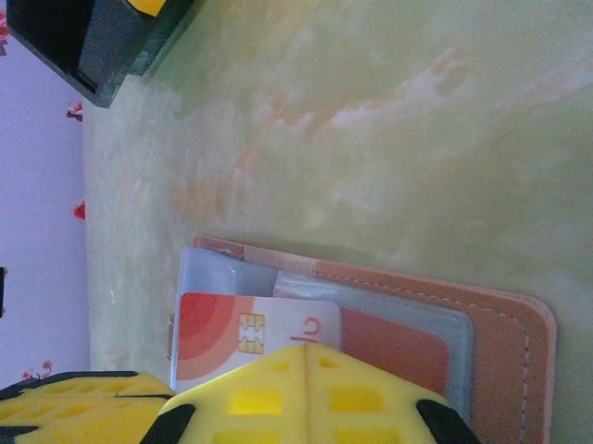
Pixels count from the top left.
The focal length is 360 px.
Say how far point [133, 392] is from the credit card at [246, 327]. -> ~51 mm
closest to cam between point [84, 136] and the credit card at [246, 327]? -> The credit card at [246, 327]
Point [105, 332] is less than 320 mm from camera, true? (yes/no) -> No
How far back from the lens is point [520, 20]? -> ~67 mm
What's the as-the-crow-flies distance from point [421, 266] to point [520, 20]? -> ~53 mm
